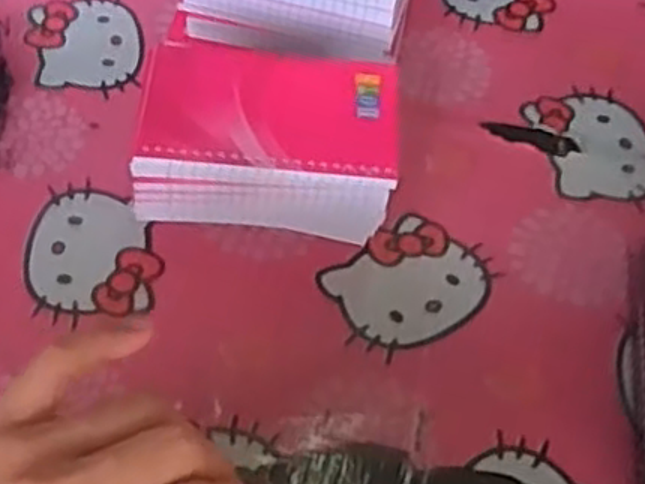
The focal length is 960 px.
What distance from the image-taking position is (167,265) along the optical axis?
0.52 m

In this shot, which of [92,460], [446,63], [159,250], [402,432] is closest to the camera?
[92,460]

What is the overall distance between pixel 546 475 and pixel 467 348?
74mm

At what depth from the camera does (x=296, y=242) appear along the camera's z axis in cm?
53.8

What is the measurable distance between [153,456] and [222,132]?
0.23m

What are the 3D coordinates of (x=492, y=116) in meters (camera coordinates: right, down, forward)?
(0.103, -0.077, 0.599)

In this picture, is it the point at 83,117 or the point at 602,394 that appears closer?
the point at 602,394

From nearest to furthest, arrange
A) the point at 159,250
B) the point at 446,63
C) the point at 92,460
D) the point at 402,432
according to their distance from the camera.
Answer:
1. the point at 92,460
2. the point at 402,432
3. the point at 159,250
4. the point at 446,63

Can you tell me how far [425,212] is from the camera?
0.55 metres

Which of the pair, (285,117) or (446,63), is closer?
(285,117)

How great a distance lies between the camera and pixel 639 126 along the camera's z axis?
605 mm

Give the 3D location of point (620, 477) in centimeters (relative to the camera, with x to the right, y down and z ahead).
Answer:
(14.1, 11.3, 47.8)

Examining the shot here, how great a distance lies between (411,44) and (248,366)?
9.84 inches

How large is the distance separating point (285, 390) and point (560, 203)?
0.20m

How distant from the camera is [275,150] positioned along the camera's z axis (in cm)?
47.9

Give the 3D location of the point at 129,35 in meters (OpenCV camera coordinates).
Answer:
(-0.125, -0.135, 0.614)

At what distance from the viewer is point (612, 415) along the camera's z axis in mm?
499

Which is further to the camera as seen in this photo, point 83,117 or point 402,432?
point 83,117

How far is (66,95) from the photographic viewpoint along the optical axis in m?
0.58

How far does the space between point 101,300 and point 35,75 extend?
17.1 cm

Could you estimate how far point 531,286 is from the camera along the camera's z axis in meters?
0.53

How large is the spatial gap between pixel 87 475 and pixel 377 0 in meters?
0.36

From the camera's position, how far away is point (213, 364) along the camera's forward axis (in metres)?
0.49
